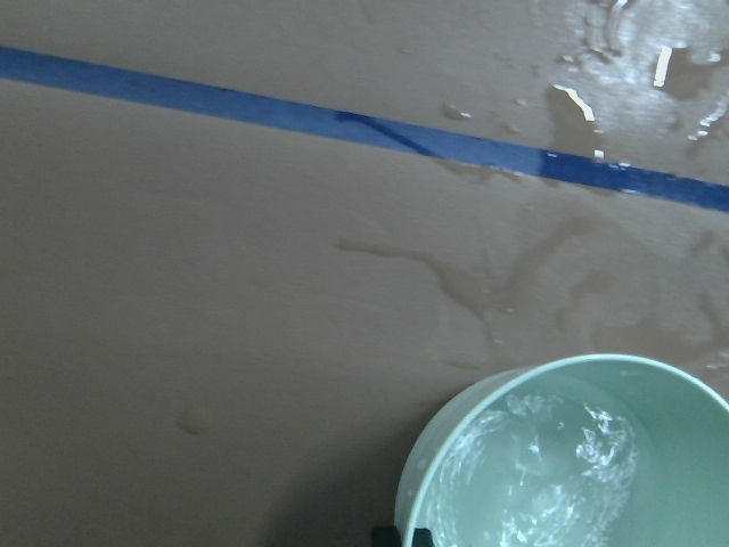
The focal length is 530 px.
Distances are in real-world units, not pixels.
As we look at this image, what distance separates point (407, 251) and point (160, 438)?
10.2 centimetres

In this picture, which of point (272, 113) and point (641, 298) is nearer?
point (272, 113)

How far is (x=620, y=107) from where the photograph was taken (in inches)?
7.65

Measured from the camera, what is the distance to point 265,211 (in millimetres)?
175

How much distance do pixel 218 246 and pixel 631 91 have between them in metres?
0.159

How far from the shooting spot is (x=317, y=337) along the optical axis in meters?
0.178

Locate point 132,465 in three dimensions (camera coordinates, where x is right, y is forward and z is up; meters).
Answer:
(-0.074, 0.170, -0.061)

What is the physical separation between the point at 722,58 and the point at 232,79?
7.20 inches

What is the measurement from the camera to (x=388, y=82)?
181mm

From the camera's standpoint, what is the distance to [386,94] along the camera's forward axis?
181 mm

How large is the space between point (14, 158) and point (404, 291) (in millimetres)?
131

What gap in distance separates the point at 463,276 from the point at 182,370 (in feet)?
0.326

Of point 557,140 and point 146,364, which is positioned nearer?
point 146,364

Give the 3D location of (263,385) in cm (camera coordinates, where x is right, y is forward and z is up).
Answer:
(-3.4, 17.6, -3.6)

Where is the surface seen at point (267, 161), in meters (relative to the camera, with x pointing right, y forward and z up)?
(-0.032, 0.175, 0.038)

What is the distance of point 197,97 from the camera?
0.564 ft

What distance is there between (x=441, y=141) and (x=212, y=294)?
93 mm

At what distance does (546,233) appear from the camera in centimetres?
19.0

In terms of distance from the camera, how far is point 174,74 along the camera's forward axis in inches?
6.73

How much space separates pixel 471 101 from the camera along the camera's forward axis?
18.6 centimetres

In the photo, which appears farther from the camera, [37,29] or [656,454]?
[656,454]
